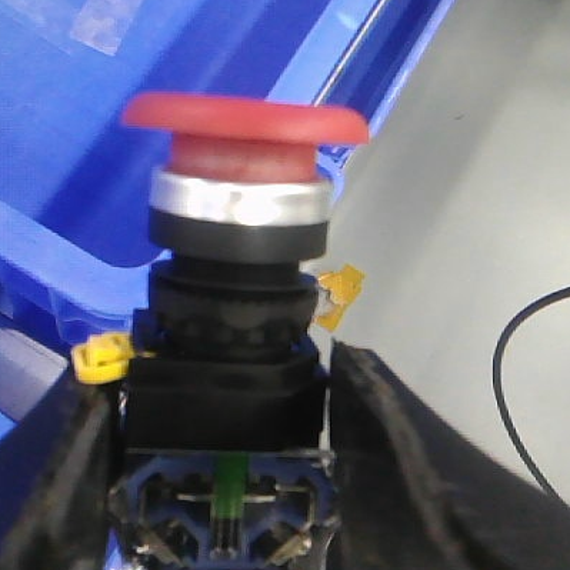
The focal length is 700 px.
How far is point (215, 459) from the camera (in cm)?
11.1
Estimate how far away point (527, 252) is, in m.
1.361
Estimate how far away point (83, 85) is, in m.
0.429
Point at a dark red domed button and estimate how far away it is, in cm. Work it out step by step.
Location: (229, 137)
Edge pixels: (240, 182), (248, 99)
Apparent size = sqrt((248 - 240)**2 + (182 - 99)**2) = 83 px
True size ~ 1.2 cm
Distance = focal length * true size / apparent size = 700 * 1.2 / 83 = 10.1 cm
